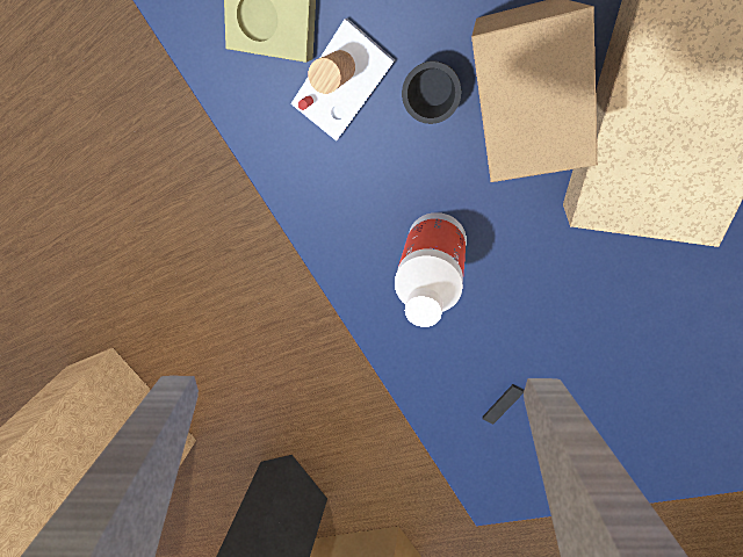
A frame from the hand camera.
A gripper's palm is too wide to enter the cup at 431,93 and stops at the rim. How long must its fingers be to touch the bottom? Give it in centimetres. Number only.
2.8
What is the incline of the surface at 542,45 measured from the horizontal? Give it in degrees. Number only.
0
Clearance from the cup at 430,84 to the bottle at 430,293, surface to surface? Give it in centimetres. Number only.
9.7
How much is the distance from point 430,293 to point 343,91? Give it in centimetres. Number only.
20.1
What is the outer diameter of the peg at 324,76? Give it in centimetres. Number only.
2.7
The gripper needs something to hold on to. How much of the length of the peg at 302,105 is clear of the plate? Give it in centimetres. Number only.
1.9
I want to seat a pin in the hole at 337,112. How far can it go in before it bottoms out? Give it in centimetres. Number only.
0.6
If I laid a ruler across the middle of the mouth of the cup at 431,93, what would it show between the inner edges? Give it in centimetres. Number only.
4.0
